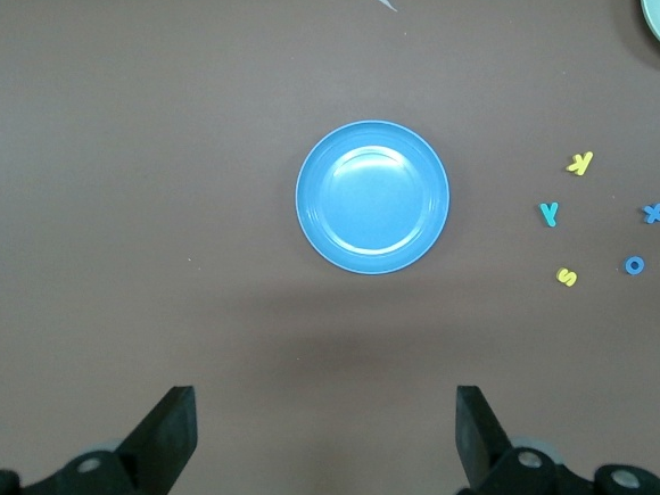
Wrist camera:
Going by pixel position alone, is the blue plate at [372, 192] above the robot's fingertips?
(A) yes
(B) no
A
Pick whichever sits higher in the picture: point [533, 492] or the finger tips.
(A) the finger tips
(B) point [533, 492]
A
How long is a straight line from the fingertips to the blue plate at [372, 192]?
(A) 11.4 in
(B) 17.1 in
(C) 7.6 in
B
